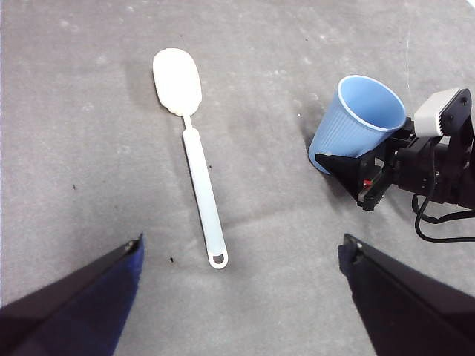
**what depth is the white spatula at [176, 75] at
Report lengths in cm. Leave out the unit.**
40.8

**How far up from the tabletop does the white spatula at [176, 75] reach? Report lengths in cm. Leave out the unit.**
5.1

